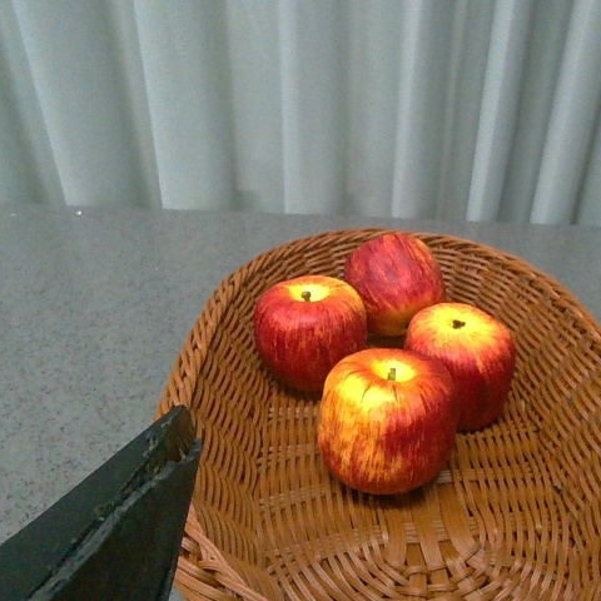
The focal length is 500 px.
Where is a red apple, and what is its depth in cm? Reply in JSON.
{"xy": [312, 316], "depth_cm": 29.3}
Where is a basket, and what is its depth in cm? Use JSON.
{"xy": [520, 520], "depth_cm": 24.4}
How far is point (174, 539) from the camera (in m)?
0.089
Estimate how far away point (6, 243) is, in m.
0.560
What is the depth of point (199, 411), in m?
0.244
